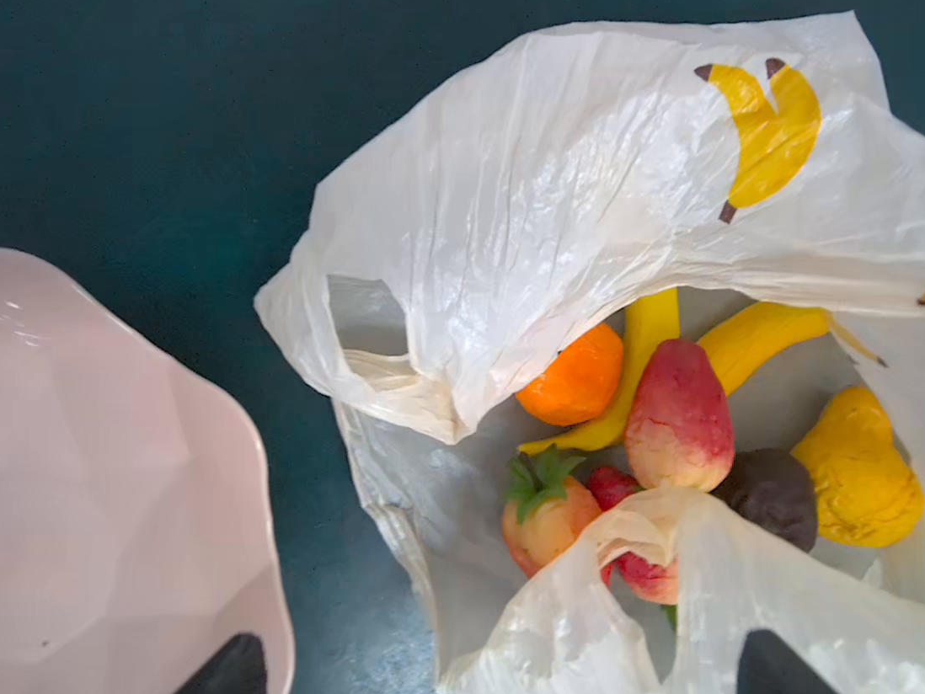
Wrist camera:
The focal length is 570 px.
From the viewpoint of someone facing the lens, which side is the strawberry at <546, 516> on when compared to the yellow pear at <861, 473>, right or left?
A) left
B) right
B
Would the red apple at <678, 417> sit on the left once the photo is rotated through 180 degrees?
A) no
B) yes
B
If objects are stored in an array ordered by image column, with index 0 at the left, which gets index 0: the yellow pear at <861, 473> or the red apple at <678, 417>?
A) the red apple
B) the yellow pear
A
